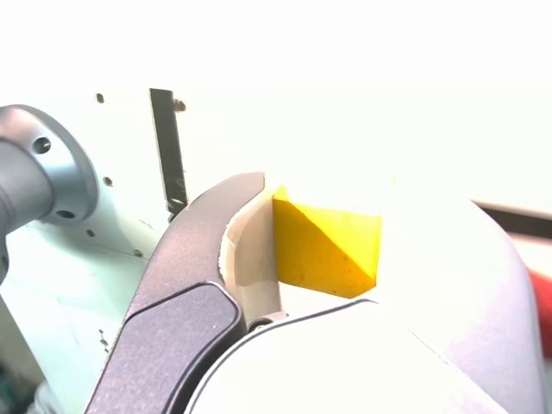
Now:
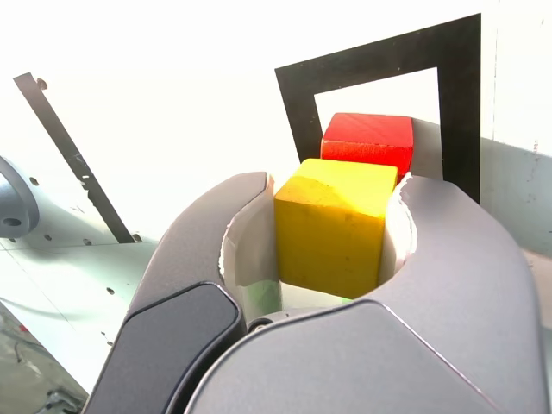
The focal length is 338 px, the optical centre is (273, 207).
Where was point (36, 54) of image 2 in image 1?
[192, 79]
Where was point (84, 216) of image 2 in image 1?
[151, 231]
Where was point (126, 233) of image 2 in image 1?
hidden
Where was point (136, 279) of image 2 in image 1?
hidden
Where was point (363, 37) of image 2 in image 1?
out of view
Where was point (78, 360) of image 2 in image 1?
[52, 345]
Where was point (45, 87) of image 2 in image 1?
[182, 109]
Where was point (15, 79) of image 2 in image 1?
[152, 90]
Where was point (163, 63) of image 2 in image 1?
[337, 145]
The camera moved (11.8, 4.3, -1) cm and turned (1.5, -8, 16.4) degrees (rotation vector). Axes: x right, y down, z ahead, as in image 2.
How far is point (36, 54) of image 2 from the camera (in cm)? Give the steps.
Match in image 1: (192, 79)
Lens distortion: small
With the camera's turn undone = (192, 79) rotated by (-1.5, 8, -16.4) degrees = (210, 113)
Disparity in x = 210 − 36 = 174 px
Pixels from centre = 210 − 273 = -63 px
Depth = (focal length × move right − pixels from centre × move ahead) / disparity = (338 × 11.8 − (-63) × (-1)) / 174 = (3988.4 − 63) / 174 = 3925.4 / 174 = 22.6 cm
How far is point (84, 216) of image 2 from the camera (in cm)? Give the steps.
Match in image 1: (151, 231)
Lens distortion: small
With the camera's turn undone = (151, 231) rotated by (-1.5, 8, -16.4) degrees = (214, 265)
Disparity in x = 214 − 84 = 130 px
Pixels from centre = 214 − 273 = -59 px
Depth = (focal length × move right − pixels from centre × move ahead) / disparity = (338 × 11.8 − (-59) × (-1)) / 130 = (3988.4 − 59) / 130 = 3929.4 / 130 = 30.2 cm
